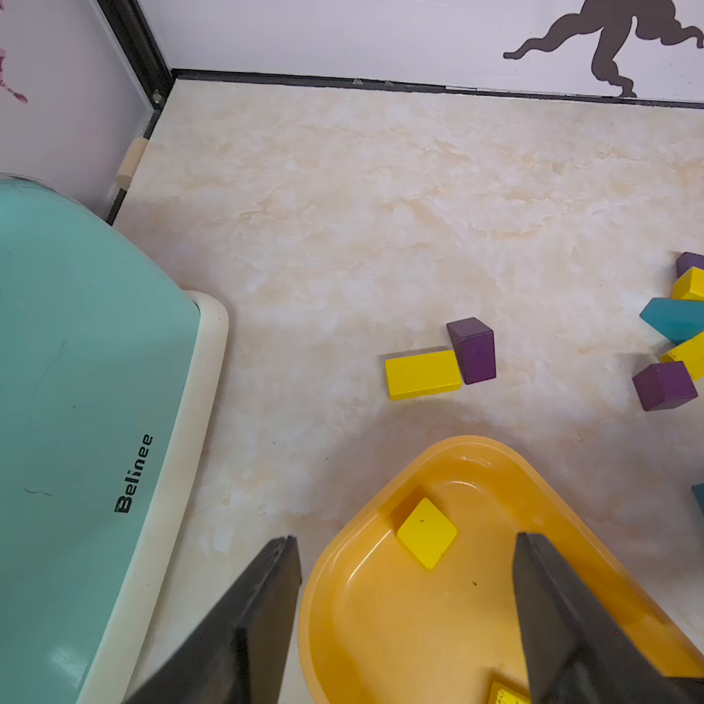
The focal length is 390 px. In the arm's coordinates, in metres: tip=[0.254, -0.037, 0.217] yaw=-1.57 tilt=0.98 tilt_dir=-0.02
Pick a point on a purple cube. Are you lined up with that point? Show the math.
Purple cube: pixel (666, 387)
Where the gripper would land if lowered vertically: (395, 567)
Offset right in the picture ≈ 0.213 m
Offset up in the picture ≈ 0.117 m
Picture right, in the arm's axes = (cos(yaw), sin(yaw)) = (cos(-1.57), sin(-1.57)) = (0.001, -1.000)
Picture up, in the arm's axes = (-sin(yaw), cos(yaw)) = (1.000, 0.001)
Move = offset right * picture right + offset up * picture up = 0.213 * (0.001, -1.000) + 0.117 * (1.000, 0.001) = (0.117, -0.213) m
Target = tip + move = (0.254, -0.037) + (0.117, -0.213) = (0.371, -0.250) m
Length of the move = sqrt(0.117^2 + (-0.213)^2) = 0.243 m
Lined up (within 0.02 m)? 0.243 >= 0.02, so no
